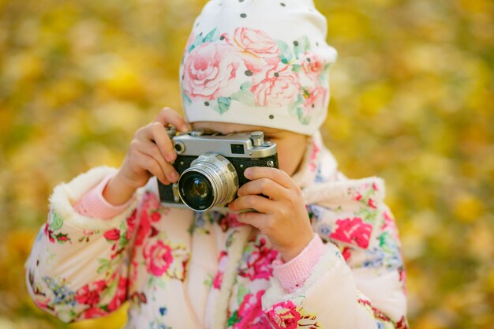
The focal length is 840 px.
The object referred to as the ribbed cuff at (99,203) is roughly 2.7 inches long.
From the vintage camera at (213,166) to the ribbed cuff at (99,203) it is 6.9 inches.
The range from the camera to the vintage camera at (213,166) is 34.6 inches.
